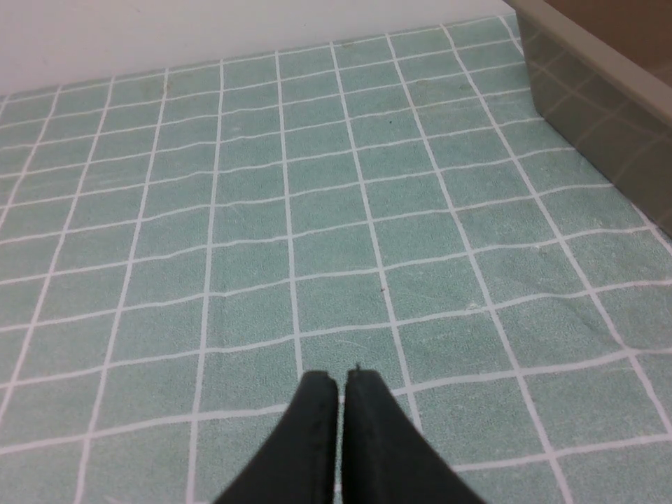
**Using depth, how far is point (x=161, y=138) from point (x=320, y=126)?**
120 mm

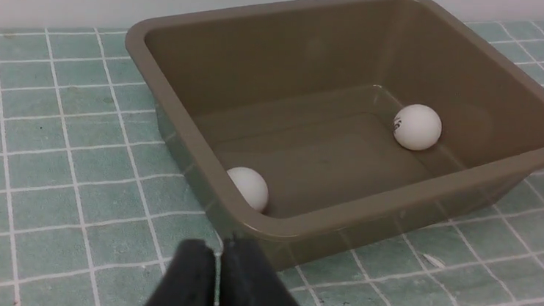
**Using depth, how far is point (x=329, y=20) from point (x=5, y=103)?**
286 mm

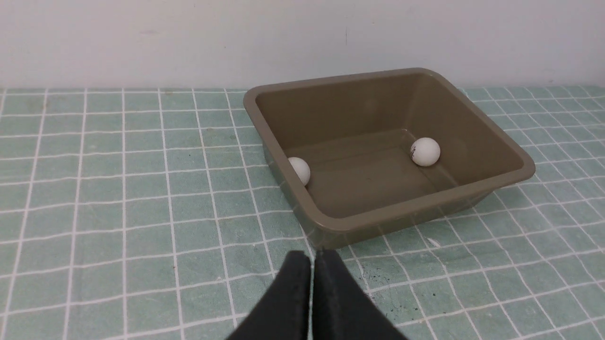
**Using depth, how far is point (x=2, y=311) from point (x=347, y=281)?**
399 mm

